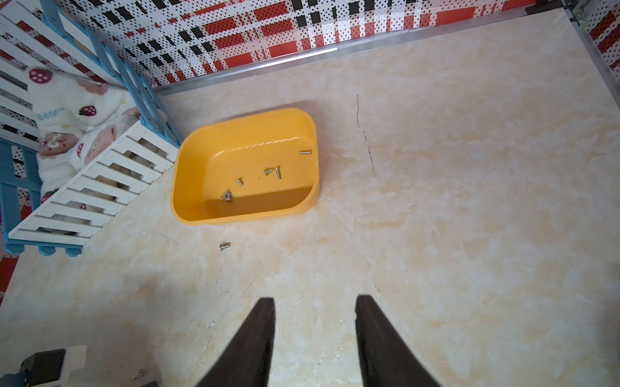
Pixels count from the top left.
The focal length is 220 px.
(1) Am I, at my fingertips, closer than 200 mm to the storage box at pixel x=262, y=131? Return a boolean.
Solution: False
